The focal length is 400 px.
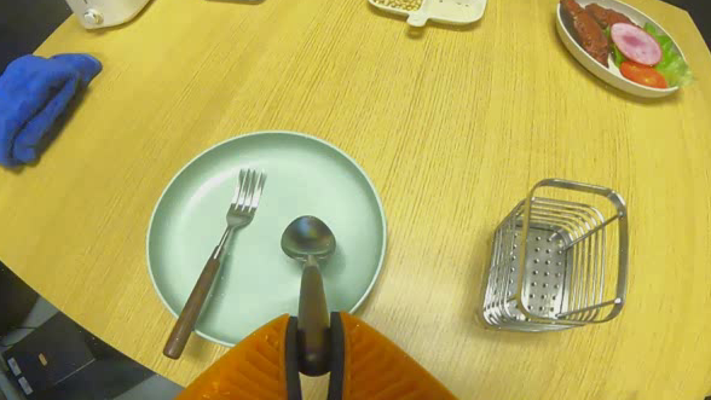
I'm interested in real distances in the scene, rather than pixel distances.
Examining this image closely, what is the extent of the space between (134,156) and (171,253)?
145 millimetres

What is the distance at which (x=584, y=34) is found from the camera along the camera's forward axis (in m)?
0.377

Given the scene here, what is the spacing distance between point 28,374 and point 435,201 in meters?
1.001

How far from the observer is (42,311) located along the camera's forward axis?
3.179ft

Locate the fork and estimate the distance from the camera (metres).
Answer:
(215, 264), 0.295 metres

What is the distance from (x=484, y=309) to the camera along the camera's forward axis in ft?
0.893

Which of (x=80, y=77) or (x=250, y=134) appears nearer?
(x=250, y=134)

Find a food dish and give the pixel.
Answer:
(622, 44)

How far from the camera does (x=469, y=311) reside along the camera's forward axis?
290 millimetres

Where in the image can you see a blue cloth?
(29, 106)

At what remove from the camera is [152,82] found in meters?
0.427

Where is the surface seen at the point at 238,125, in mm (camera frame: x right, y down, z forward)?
(-119, -87, 386)

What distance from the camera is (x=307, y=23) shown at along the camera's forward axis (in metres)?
0.459

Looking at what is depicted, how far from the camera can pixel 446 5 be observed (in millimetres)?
440

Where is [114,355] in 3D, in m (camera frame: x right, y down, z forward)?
(-0.501, 0.405, 0.679)

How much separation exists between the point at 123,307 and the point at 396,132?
316mm

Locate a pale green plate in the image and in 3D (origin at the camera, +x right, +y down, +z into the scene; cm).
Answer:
(201,197), at (-13.9, -0.1, 34.0)

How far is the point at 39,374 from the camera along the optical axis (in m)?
0.609

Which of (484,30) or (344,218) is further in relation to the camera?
(484,30)

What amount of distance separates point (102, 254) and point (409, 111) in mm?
344

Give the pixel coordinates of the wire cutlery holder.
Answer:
[558,258]

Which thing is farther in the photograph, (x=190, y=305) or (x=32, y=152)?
(x=32, y=152)

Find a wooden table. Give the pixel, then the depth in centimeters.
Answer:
(443, 112), 37.7 centimeters
